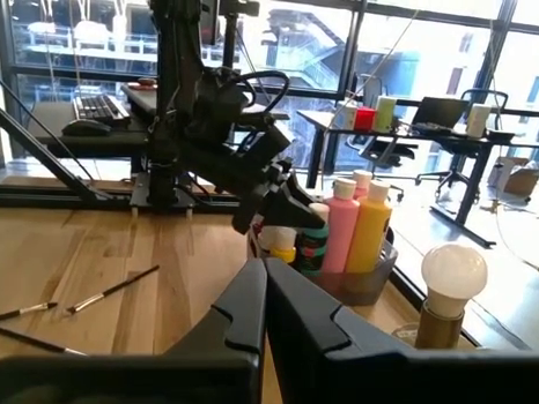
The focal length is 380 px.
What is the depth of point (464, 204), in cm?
307.1
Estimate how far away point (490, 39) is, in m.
3.539
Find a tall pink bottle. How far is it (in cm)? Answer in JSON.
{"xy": [344, 207], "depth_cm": 49.2}
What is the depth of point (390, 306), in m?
0.530
